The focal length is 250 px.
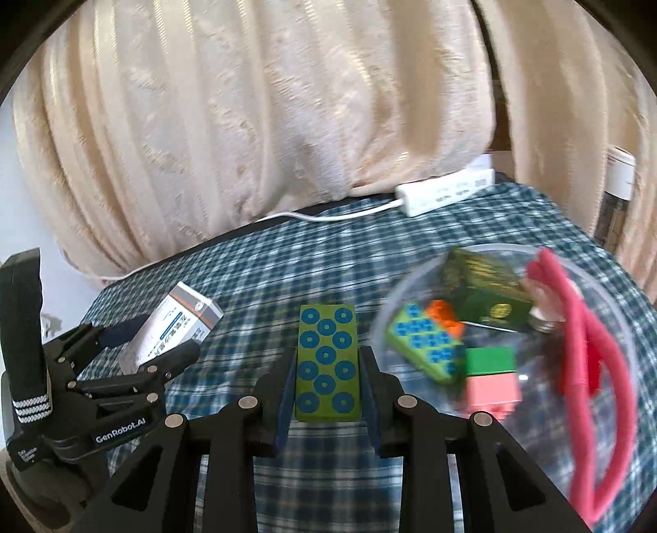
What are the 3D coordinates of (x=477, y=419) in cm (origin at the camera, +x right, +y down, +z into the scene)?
(4.7, 4.2, 6.3)

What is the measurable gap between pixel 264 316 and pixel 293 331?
0.162ft

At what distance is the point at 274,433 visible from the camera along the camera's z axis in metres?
0.066

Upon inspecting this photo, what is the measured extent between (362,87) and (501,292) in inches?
13.86

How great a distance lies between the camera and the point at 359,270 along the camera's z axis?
0.955ft

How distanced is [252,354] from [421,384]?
16.2cm

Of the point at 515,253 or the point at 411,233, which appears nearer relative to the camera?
the point at 515,253

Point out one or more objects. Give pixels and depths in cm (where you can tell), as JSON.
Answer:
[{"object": "pink brick", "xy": [493, 389], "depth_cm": 11.6}, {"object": "white power strip", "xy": [446, 185], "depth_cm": 33.5}, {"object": "small green brick", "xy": [491, 361], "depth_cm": 12.9}, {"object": "looped pink foam strip", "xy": [592, 369]}, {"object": "clear round plastic bowl", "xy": [393, 305]}, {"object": "orange brick", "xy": [446, 313], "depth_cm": 17.9}]

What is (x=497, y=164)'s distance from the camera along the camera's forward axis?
0.402 metres

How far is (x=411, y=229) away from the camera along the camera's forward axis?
32.8 cm

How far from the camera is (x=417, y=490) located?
0.137 ft

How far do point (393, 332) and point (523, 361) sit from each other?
0.113 metres

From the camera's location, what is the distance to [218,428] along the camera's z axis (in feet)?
0.204

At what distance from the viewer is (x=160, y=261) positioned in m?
0.557

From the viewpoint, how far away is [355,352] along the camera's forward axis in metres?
0.117

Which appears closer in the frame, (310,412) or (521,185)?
(310,412)

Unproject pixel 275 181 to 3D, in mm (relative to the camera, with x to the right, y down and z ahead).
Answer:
(-97, -188, 412)

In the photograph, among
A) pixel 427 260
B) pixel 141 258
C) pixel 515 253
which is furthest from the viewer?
pixel 141 258
